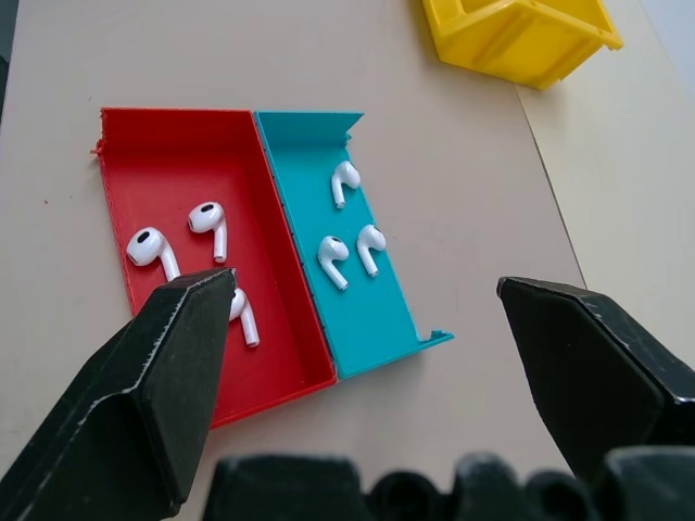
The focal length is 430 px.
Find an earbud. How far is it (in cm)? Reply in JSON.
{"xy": [148, 244], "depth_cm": 18.5}
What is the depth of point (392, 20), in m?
0.357
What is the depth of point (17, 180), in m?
0.187
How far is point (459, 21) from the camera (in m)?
0.323
